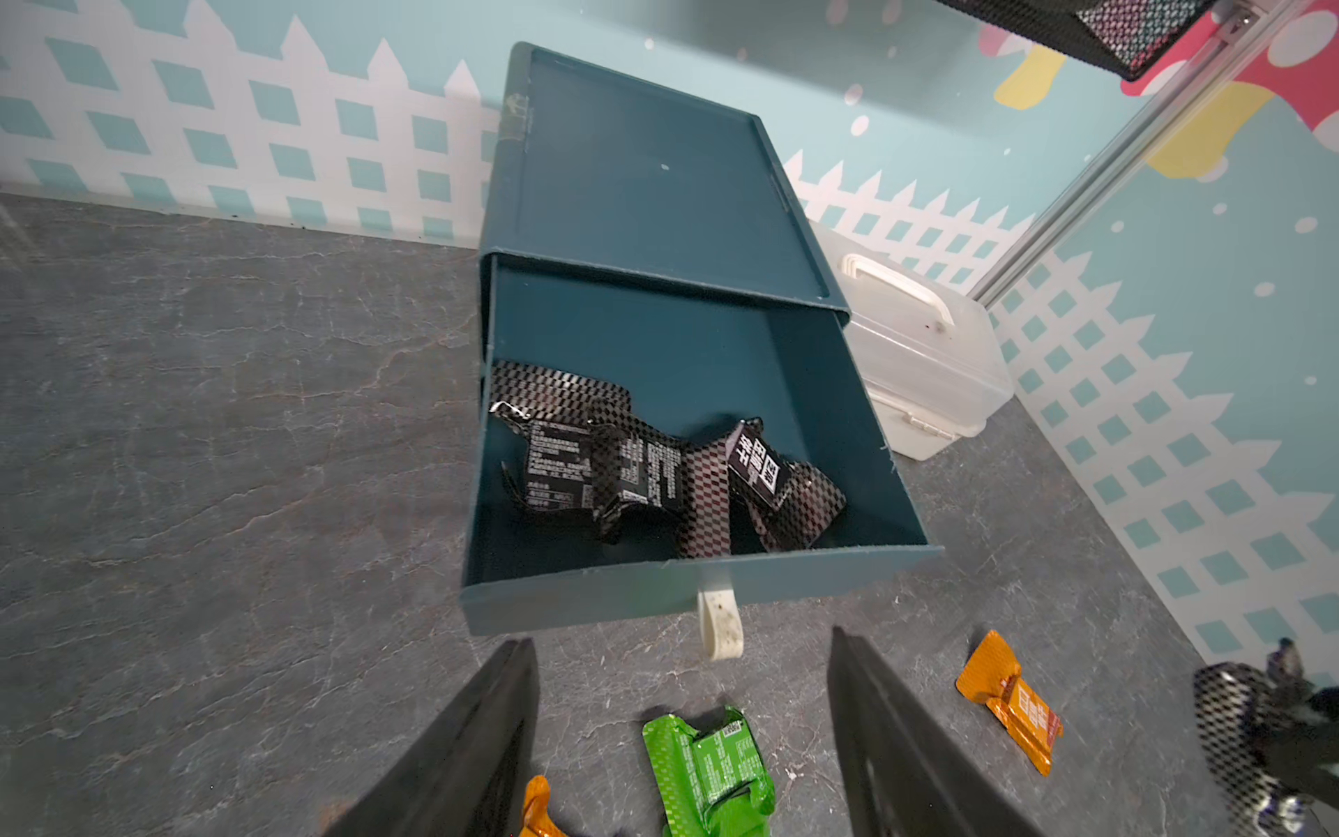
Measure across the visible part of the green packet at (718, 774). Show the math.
Physical span ≈ 7.3 cm
Endpoints: (657, 784), (766, 768)
Apparent span = √((766 − 657)² + (784 − 768)²) = 110 px
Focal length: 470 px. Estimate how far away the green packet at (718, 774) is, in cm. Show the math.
Distance from the camera = focal length × physical span / apparent span = 470 × 7.3 / 110 = 31.2 cm
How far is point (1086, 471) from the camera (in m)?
0.681
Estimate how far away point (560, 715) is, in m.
0.299
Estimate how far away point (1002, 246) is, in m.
0.755
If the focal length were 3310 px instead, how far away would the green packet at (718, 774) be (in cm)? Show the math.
Distance from the camera = focal length × physical span / apparent span = 3310 × 7.3 / 110 = 219.7 cm
